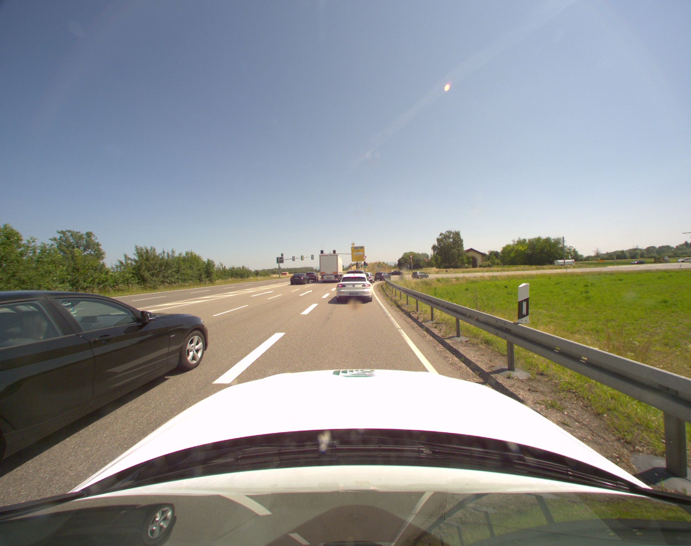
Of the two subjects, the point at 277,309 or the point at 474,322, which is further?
the point at 277,309

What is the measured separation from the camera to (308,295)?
56.1 ft

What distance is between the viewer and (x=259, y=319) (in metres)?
8.61

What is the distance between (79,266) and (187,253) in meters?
14.5

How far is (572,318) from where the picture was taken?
52.8ft

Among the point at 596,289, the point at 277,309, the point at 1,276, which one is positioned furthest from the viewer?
the point at 596,289

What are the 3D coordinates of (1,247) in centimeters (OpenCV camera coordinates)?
(-2113, -144, 1565)

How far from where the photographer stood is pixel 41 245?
17875mm

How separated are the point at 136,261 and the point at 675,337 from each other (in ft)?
132

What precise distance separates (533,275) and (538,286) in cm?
2061

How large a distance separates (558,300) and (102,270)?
40.6 m

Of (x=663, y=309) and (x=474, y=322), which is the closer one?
(x=474, y=322)

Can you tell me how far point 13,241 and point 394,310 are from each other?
25.4m

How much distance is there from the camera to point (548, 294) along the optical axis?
27009 mm

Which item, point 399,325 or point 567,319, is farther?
point 567,319

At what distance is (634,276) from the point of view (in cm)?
4339

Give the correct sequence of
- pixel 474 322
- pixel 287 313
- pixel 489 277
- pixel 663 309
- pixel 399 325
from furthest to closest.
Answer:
pixel 489 277, pixel 663 309, pixel 287 313, pixel 399 325, pixel 474 322

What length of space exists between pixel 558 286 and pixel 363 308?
118 ft

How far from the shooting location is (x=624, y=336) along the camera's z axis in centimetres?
1200

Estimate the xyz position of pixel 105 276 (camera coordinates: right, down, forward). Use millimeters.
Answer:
(-21288, 396, 22475)

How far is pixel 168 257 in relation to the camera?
30.6 meters

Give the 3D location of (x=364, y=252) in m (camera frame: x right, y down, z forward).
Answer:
(2.81, -3.75, 52.29)

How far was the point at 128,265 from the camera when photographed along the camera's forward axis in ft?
85.7
